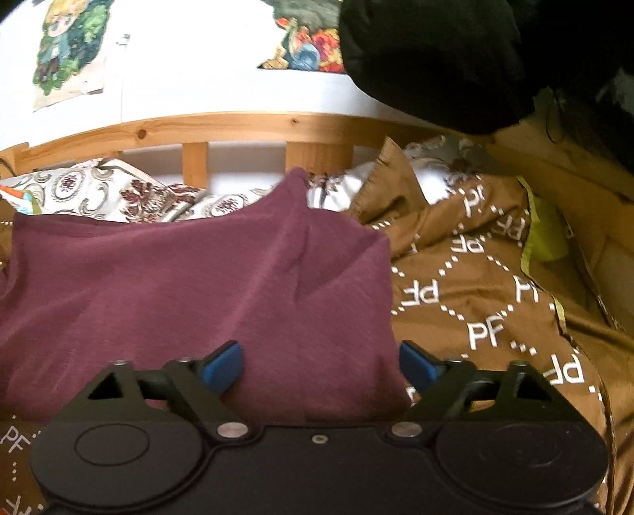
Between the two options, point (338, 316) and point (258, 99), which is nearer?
point (338, 316)

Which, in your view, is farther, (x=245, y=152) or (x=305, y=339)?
(x=245, y=152)

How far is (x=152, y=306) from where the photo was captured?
22.8 cm

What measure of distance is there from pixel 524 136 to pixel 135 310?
1.940 feet

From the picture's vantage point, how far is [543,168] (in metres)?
0.331

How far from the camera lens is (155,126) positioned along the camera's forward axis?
429 mm

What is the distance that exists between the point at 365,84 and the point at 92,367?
0.385 m

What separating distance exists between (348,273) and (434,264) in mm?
93

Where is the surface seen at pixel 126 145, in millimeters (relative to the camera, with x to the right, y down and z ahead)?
(-371, -245, 436)

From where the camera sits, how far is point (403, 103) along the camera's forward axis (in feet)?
0.930

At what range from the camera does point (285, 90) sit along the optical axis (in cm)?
48.7

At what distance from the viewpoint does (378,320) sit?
0.203 metres

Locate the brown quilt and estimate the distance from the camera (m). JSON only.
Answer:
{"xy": [495, 309], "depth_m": 0.214}

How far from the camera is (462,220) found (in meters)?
0.258

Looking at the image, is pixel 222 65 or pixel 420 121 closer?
pixel 222 65

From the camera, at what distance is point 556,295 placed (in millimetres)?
211

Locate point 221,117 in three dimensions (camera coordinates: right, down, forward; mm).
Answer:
(-172, -271, 441)
